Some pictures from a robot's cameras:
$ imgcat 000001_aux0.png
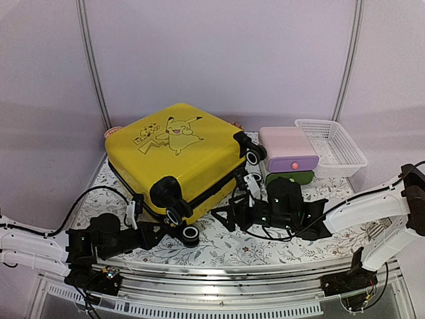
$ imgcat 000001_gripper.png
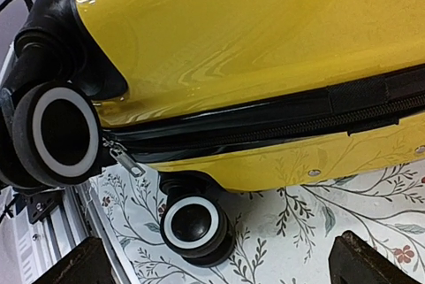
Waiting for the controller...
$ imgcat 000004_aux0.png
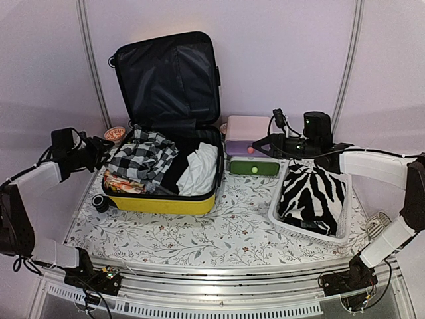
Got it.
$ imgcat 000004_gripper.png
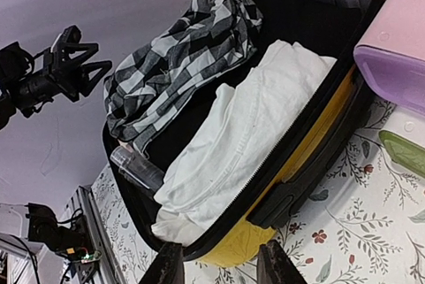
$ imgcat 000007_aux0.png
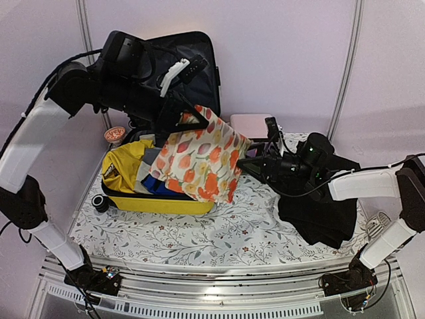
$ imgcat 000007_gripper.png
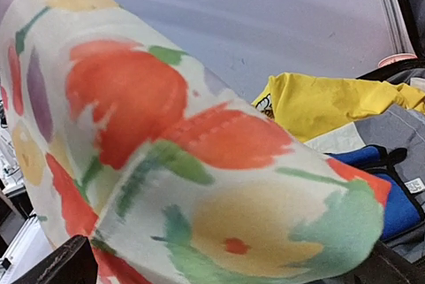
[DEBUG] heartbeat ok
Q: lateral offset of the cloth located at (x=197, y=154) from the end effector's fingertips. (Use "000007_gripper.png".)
Left 6 millimeters.
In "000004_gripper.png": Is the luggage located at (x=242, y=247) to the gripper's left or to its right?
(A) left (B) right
B
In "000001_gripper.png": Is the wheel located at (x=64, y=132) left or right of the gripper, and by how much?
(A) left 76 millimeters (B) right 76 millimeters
A
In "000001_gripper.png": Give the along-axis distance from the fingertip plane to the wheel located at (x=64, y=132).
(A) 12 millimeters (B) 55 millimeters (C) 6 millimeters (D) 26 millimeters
B
